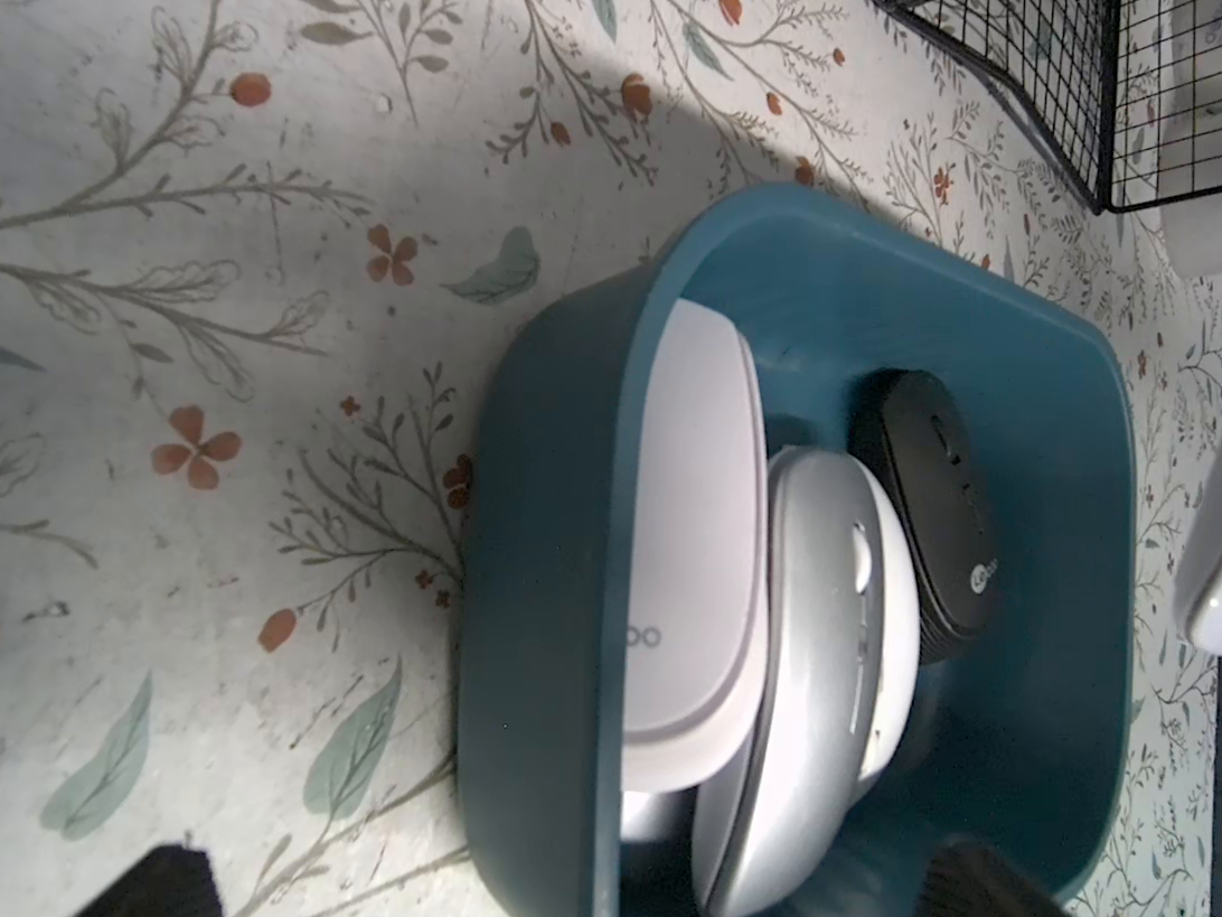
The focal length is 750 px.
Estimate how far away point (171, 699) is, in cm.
13.6
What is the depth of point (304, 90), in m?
0.150
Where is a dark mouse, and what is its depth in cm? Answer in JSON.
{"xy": [905, 433], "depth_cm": 25.5}
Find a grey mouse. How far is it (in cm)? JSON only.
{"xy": [771, 806], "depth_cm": 16.5}
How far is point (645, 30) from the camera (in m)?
0.207
